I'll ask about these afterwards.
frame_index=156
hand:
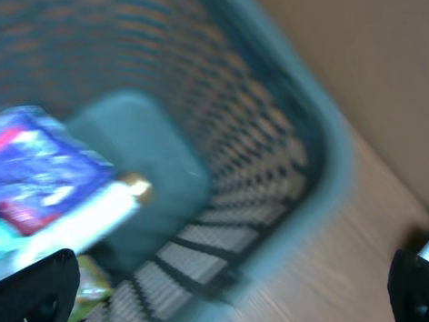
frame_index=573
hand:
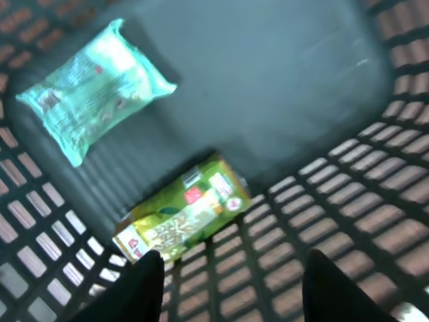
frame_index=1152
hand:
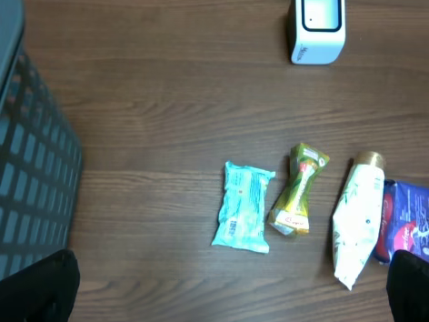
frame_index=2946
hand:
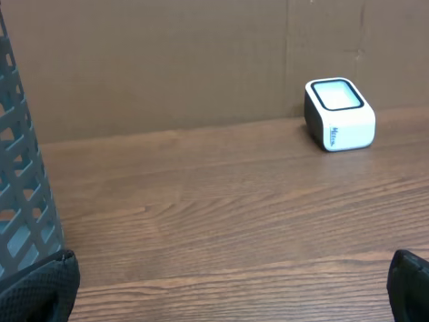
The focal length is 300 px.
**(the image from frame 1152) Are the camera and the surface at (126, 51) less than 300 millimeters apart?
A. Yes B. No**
B

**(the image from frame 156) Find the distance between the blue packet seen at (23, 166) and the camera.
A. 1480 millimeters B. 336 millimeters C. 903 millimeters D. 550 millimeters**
B

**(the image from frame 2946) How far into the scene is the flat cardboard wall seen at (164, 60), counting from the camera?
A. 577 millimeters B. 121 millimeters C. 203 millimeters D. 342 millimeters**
A

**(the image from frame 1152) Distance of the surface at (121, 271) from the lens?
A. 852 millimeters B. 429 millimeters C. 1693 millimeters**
B

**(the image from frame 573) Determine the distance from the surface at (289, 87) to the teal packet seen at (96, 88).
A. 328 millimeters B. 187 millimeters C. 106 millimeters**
B

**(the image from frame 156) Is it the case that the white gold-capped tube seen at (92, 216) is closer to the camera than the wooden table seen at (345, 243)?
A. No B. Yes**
B

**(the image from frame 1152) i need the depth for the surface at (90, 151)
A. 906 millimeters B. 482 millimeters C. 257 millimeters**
B

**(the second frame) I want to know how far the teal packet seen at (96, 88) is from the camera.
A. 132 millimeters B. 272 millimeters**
B

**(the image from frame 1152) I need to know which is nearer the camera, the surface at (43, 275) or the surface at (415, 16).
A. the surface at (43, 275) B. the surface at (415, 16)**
A

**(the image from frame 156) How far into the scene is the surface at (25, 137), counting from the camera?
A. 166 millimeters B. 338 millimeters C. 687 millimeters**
B

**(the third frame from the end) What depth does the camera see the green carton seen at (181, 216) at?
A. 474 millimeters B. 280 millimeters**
B

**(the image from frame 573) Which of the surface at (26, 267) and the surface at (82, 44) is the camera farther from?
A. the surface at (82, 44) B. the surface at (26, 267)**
A

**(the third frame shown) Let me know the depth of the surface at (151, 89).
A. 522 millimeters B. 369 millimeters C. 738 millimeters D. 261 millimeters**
A

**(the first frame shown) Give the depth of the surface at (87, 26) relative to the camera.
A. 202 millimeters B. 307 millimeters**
B

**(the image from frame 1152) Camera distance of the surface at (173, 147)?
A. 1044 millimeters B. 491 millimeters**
B

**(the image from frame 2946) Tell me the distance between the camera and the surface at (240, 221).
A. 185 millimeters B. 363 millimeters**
B

